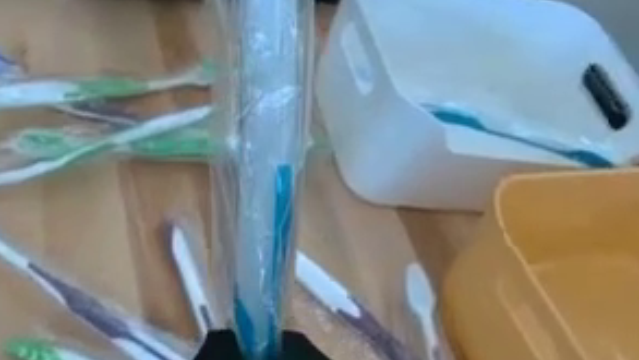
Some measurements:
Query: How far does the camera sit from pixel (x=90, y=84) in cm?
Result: The camera is 41.8cm from pixel (x=90, y=84).
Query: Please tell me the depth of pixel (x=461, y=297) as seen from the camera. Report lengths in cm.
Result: I'd estimate 39.6cm.
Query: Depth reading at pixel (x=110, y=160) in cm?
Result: 38.9cm.
